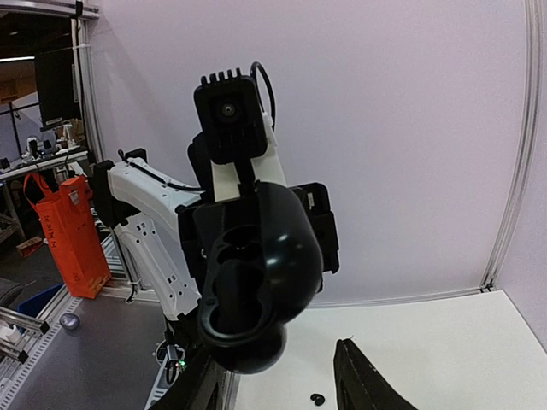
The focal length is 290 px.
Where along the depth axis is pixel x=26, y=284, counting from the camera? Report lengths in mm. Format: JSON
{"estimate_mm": 1904}
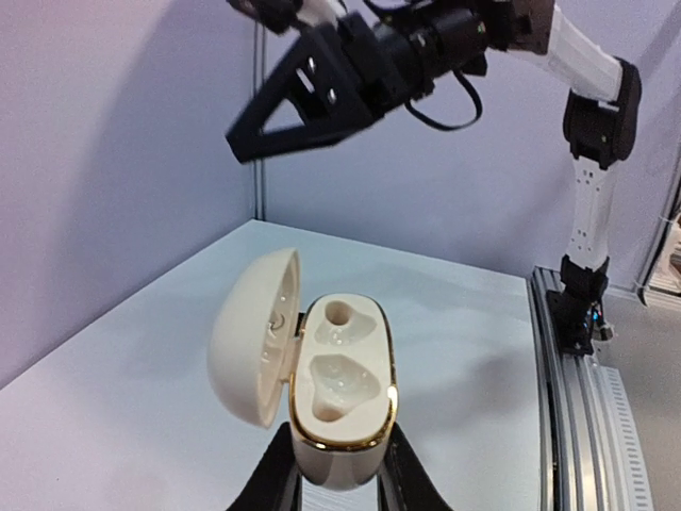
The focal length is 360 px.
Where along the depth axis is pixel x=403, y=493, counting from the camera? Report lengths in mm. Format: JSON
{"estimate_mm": 61}
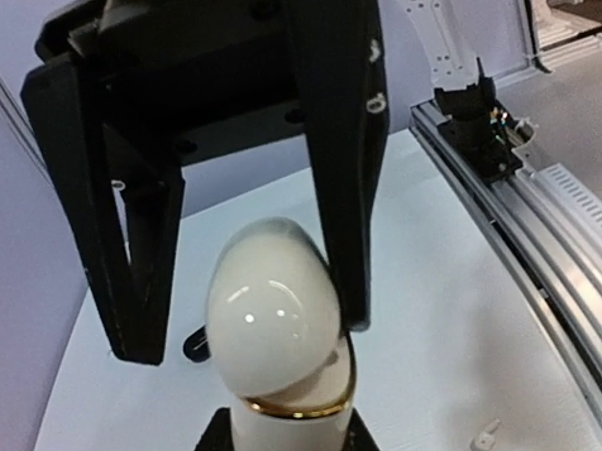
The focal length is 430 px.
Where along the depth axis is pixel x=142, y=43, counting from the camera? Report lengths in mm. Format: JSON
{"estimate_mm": 100}
